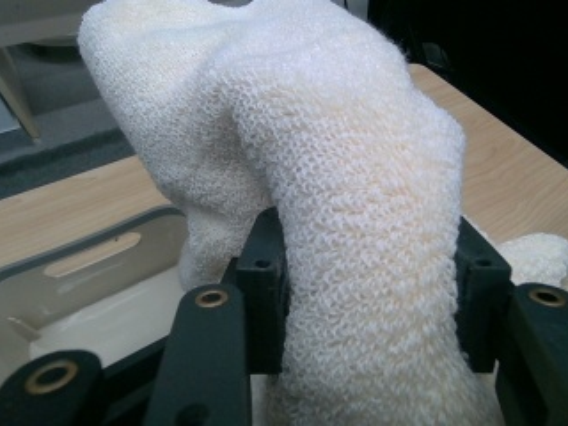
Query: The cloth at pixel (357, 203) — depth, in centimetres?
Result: Around 7.7 centimetres
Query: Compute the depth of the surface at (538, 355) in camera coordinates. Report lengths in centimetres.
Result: Around 5.7 centimetres
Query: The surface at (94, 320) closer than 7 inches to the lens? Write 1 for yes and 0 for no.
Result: 0
